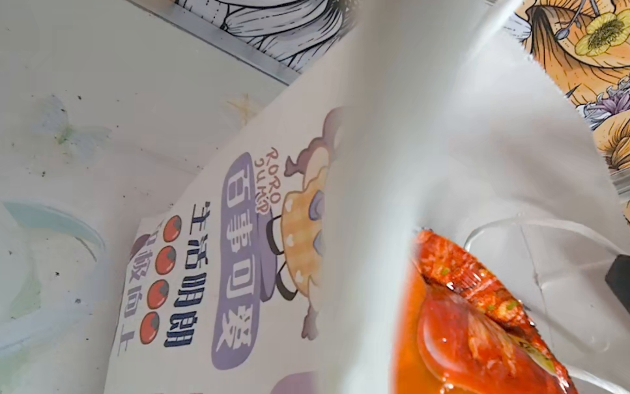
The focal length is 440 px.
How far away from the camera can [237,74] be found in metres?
0.446

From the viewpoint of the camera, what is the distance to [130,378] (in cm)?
21.7

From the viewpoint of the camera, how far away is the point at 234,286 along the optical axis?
0.162 m

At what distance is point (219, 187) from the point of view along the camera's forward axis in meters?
0.191

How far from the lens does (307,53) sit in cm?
50.2

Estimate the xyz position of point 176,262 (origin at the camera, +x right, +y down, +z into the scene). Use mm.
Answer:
(-61, 29, 212)

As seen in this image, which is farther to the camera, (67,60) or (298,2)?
(298,2)

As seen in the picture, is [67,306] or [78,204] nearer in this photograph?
[67,306]

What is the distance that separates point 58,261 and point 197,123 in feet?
0.490

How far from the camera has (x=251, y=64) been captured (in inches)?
19.15

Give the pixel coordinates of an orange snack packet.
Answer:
(479, 378)

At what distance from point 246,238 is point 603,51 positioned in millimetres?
505

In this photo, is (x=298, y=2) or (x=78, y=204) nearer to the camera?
(x=78, y=204)

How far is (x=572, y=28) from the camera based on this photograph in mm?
452

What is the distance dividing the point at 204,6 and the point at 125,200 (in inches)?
8.33

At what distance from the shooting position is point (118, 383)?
0.743 ft

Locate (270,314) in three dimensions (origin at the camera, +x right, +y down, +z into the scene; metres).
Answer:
(-0.013, 0.035, 0.140)

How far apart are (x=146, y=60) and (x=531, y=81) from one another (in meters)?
0.315
